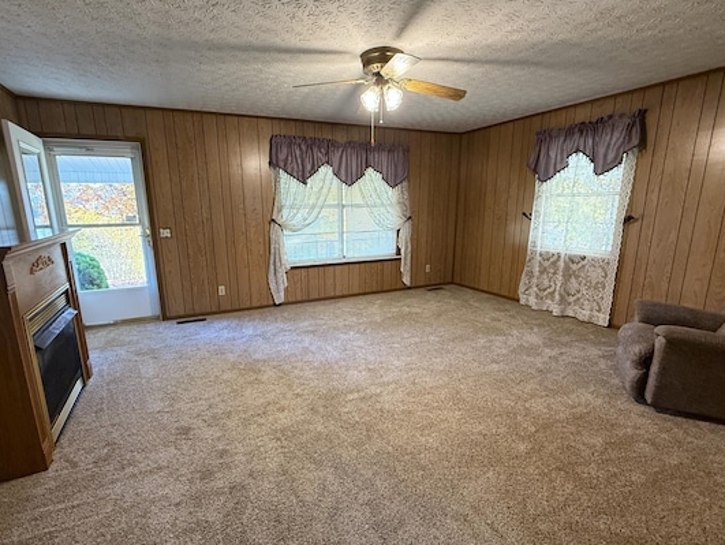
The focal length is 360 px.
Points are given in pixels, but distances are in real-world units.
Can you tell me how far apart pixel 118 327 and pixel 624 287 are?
5.38m

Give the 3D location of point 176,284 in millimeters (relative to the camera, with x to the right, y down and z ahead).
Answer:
(-2183, 147, 4067)

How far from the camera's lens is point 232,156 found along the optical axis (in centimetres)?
415

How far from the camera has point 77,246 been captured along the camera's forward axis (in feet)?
12.0

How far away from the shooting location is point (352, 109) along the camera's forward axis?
13.3 feet

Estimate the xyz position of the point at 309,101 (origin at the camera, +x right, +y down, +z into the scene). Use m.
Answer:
(-0.55, -1.72, 3.69)

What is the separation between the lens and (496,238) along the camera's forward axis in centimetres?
517

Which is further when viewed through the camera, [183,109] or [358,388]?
[183,109]

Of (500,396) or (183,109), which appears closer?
(500,396)

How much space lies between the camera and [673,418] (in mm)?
2372

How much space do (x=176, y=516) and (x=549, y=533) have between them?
5.16 ft

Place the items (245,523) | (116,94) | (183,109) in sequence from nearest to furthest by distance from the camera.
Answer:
(245,523), (116,94), (183,109)

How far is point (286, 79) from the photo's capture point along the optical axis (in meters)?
3.03

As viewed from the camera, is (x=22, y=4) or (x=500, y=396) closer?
(x=22, y=4)

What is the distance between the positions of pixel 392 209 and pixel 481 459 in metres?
3.87

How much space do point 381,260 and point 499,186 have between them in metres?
1.86

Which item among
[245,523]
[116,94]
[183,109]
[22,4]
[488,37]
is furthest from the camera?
[183,109]

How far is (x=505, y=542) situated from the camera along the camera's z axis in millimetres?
1446

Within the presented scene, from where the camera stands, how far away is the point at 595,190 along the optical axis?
4009 millimetres

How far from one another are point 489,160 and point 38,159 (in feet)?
16.8

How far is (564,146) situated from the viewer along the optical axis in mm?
4166

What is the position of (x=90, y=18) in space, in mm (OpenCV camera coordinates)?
(-1496, -1391, 1925)

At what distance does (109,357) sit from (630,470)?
3.81 metres
